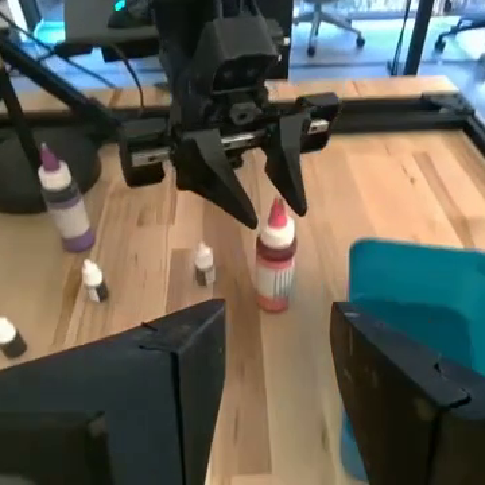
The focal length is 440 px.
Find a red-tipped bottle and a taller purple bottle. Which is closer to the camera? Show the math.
Red-tipped bottle: pixel (278, 240), depth ≈ 34.9 cm
Taller purple bottle: pixel (62, 194), depth ≈ 42.2 cm
Comparison: 34.9 < 42.2
Closer to the camera: red-tipped bottle
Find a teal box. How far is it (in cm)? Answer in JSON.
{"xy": [437, 290], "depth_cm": 38.9}
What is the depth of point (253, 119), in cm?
34.2
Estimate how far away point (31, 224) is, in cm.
50.6
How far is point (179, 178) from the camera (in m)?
0.335
